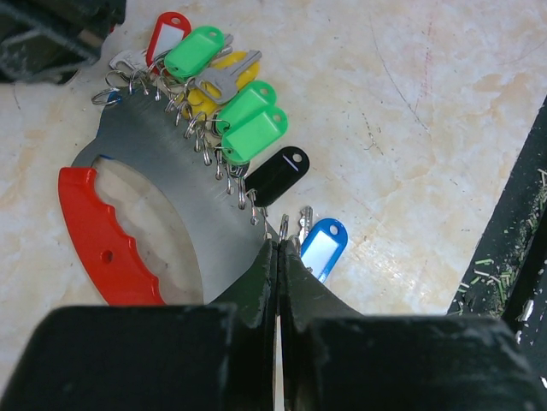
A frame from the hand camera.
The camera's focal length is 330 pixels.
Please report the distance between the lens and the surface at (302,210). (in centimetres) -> 20.1 cm
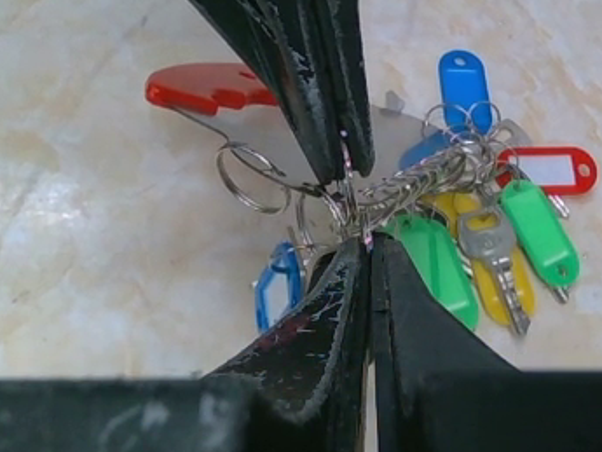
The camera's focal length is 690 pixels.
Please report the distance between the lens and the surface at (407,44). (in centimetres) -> 31.6 cm
